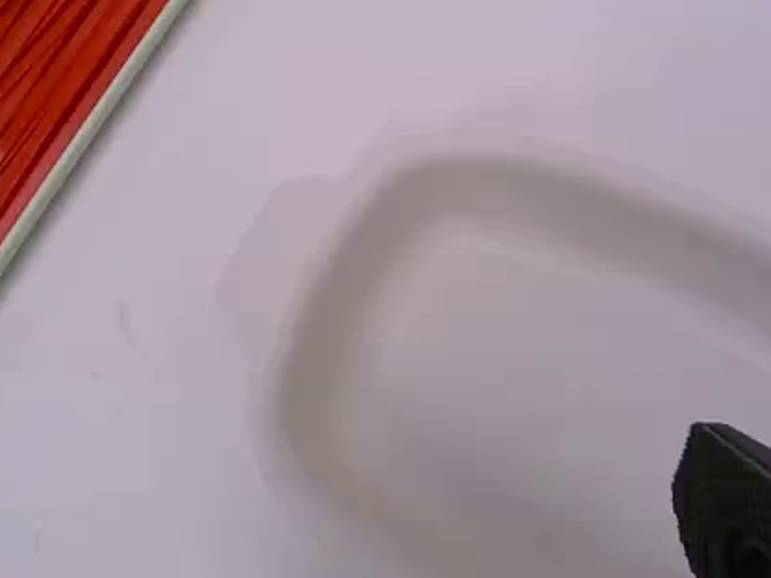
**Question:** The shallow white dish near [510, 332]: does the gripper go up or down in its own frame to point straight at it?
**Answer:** down

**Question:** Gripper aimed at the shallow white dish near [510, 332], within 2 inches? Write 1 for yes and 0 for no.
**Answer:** 0

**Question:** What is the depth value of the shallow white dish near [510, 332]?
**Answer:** 10.1 inches

